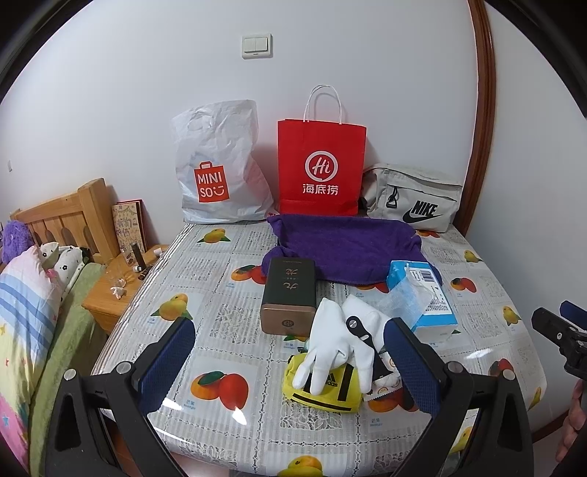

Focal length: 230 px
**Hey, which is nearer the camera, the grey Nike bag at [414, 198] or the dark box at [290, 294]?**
The dark box is closest.

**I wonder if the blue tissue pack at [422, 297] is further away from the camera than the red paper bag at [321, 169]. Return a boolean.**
False

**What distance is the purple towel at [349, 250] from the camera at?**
Around 0.517 m.

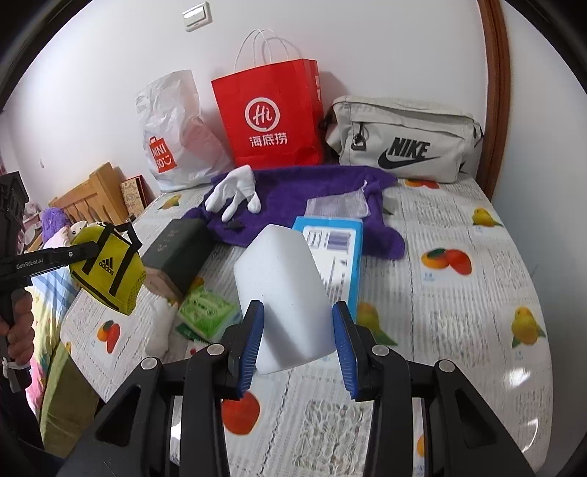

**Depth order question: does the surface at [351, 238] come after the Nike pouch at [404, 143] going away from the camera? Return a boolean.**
False

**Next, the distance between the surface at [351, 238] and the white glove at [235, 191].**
approx 0.270 m

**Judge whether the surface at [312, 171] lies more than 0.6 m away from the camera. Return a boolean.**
False

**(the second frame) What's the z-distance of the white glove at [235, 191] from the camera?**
Maybe 0.426 m.

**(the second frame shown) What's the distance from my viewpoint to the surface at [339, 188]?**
0.443 m.

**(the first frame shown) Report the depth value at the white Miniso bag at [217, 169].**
About 0.485 m.

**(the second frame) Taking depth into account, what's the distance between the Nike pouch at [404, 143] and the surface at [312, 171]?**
Around 0.208 m.

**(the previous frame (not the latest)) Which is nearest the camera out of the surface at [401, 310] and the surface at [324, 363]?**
The surface at [324, 363] is the nearer one.

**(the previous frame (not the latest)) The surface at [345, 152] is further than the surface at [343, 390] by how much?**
About 0.285 m further away.

